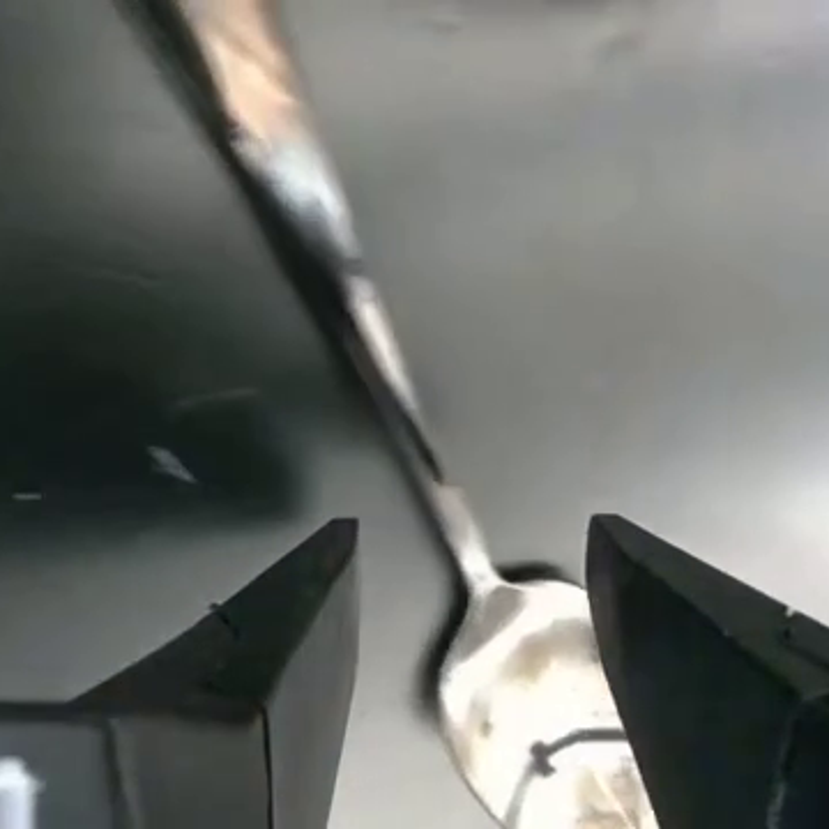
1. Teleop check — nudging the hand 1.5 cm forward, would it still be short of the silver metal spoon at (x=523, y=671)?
Yes.
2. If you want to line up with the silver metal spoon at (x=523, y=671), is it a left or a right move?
Right.
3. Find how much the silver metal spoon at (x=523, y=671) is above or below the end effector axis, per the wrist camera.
Down 4.5 cm.
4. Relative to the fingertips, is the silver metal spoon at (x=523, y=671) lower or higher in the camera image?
Lower.
